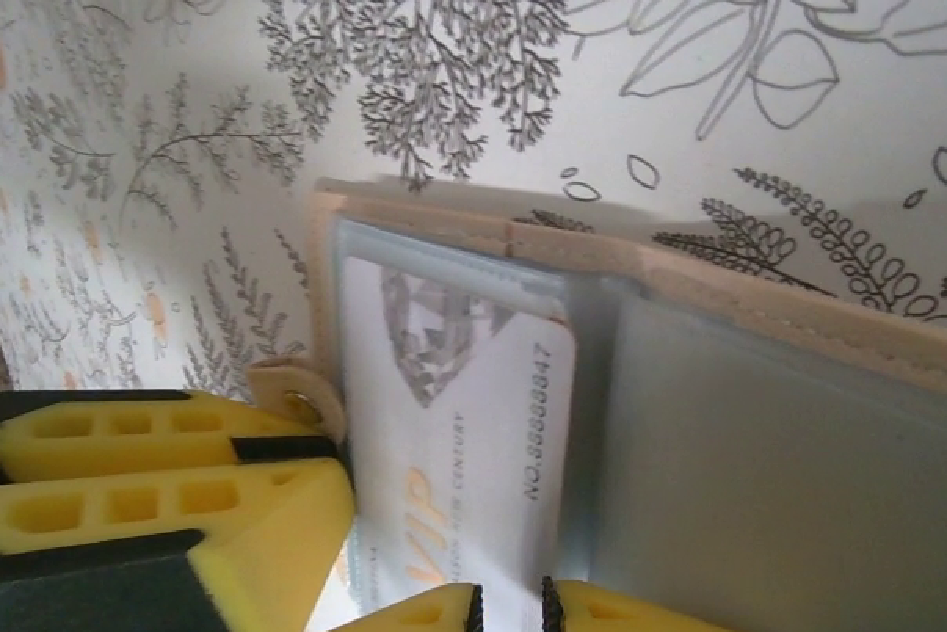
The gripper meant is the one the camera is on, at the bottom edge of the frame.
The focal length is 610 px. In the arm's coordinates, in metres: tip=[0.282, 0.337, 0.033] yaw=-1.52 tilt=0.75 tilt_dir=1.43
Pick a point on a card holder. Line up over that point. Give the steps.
Card holder: at (789, 479)
Spot straight below the gripper: (542, 588)
Offset right in the picture ≈ 0.034 m
Offset up in the picture ≈ 0.030 m
Picture right, in the arm's axes = (cos(yaw), sin(yaw)) = (cos(-1.52), sin(-1.52)) = (0.051, -0.999)
Picture up, in the arm's axes = (-sin(yaw), cos(yaw)) = (0.999, 0.051)
Move = offset right · picture right + offset up · picture up = 0.034 · (0.051, -0.999) + 0.030 · (0.999, 0.051) = (0.032, -0.032) m
Target = tip + move = (0.282, 0.337) + (0.032, -0.032) = (0.314, 0.305) m
Length of the move = √(0.032² + (-0.032)²) = 0.045 m
Lined up to begin with (within 0.02 m)? 0.045 ≥ 0.02, so no
